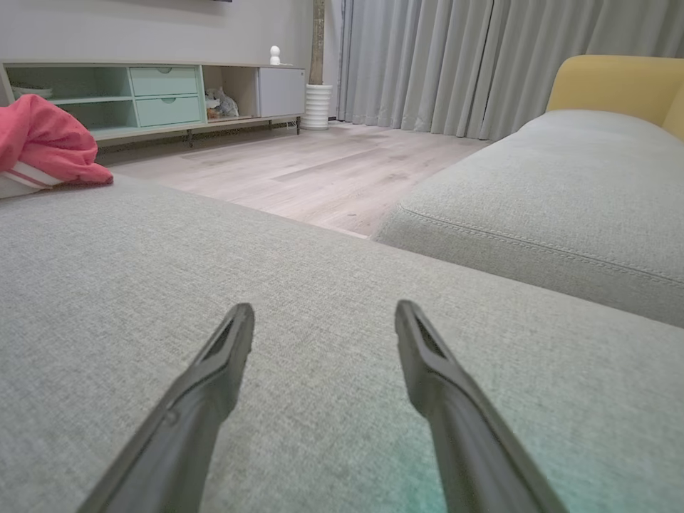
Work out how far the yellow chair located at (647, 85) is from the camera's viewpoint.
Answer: Roughly 2.03 metres from the viewpoint.
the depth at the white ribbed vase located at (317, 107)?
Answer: Roughly 3.23 metres from the viewpoint.
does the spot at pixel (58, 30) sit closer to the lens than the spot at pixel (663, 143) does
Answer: No.
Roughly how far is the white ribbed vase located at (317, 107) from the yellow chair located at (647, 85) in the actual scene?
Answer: They're about 2.28 metres apart.
